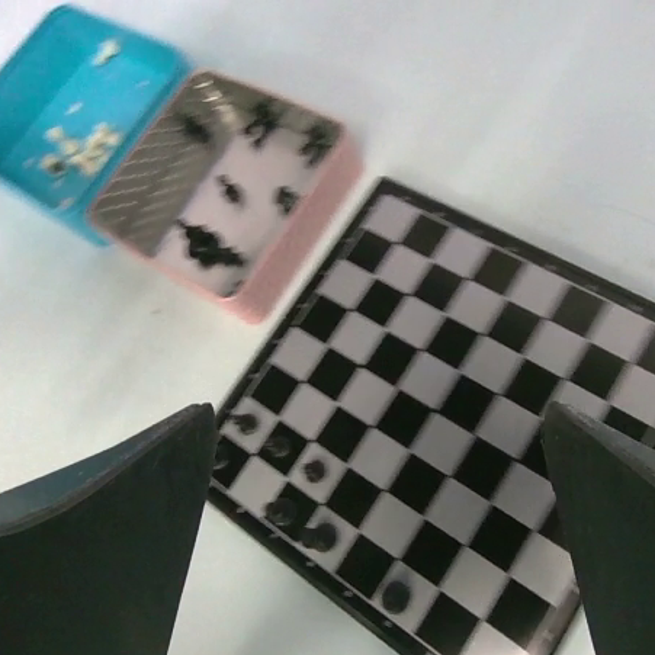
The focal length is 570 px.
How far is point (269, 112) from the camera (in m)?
0.497
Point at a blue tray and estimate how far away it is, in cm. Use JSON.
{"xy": [51, 76], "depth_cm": 56.9}
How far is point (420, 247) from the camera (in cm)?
43.1
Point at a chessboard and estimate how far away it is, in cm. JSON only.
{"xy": [381, 458], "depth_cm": 38.9}
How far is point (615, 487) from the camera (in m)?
0.104
